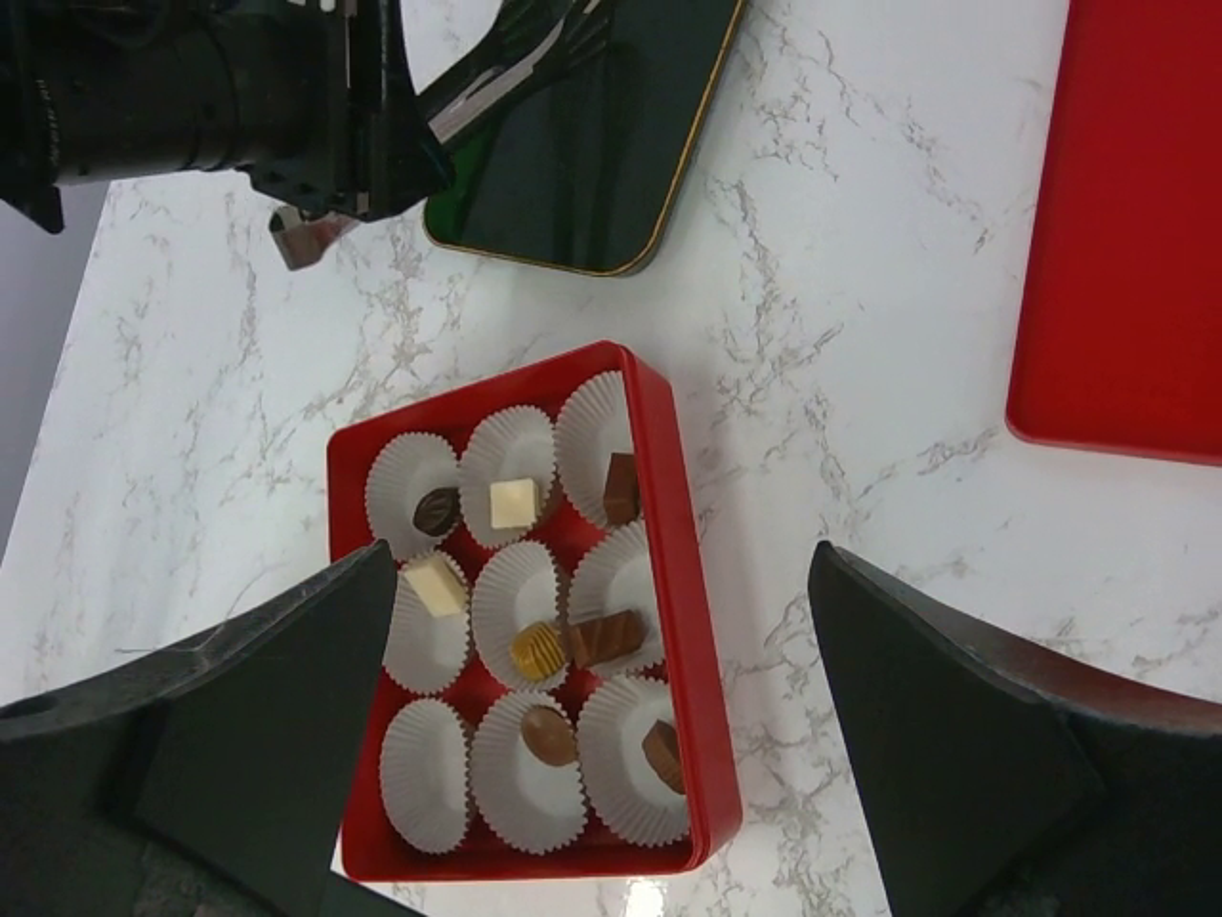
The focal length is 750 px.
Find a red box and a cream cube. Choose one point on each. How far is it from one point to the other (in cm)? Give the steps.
Red box: pixel (379, 854), depth ≈ 39.7 cm
Cream cube: pixel (516, 497), depth ≈ 43.2 cm
Offset in the image plane ≈ 20.2 cm
Depth offset = 43.2 - 39.7 = 3.5 cm
Straight-line distance = √(offset in the image plane² + depth offset²) = √(20.2² + 3.5²) = 20.5 cm
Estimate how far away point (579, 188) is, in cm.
47.5
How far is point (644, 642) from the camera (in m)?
0.391
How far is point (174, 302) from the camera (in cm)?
65.1
